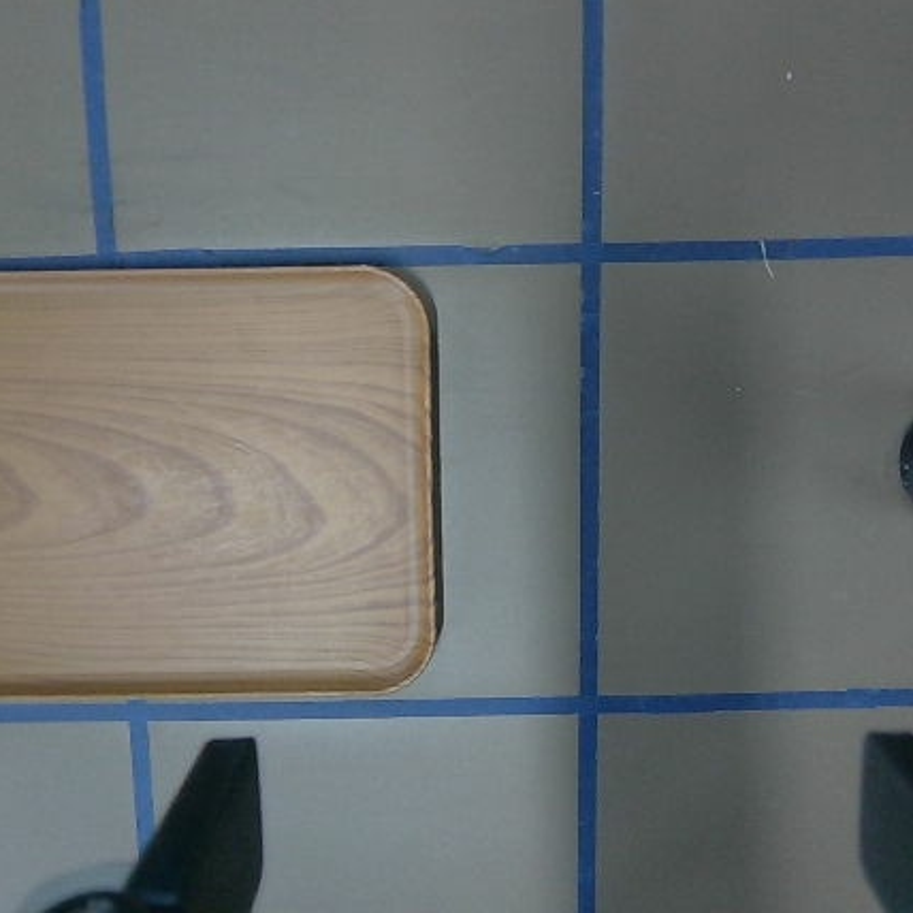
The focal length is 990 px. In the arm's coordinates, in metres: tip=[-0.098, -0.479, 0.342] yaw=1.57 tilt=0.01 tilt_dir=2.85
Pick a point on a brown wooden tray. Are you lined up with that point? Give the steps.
Brown wooden tray: pixel (118, 485)
Spot straight below the gripper: (504, 447)
Gap right in the image: about -0.200 m
Gap up in the image: about -0.014 m
Image right, in the arm's axes = (cos(yaw), sin(yaw)) = (cos(1.57), sin(1.57)) = (0.001, 1.000)
Image up, in the arm's axes = (-sin(yaw), cos(yaw)) = (-1.000, 0.001)
Move = gap right * image right + gap up * image up = -0.200 * (0.001, 1.000) + (-0.014) * (-1.000, 0.001) = (0.014, -0.200) m
Goal = tip + move = (-0.098, -0.479) + (0.014, -0.200) = (-0.084, -0.679) m
Distance to move = sqrt(0.014^2 + (-0.200)^2) = 0.200 m
Lined up (within 0.02 m)? 0.200 >= 0.02, so no
